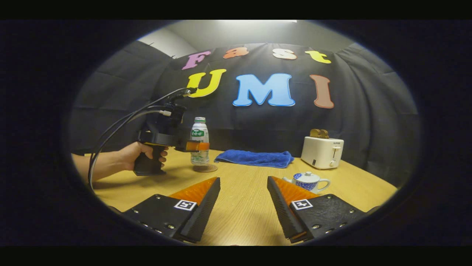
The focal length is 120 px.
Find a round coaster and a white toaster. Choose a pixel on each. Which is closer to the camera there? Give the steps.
Round coaster: pixel (208, 168), depth ~ 43.9 cm
White toaster: pixel (322, 152), depth ~ 38.7 cm
Depths: 38.7 < 43.9
Answer: white toaster
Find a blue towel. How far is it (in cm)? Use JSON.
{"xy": [277, 160], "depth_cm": 50.8}
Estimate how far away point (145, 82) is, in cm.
76.1
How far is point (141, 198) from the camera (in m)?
0.178
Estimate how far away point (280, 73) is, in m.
0.588
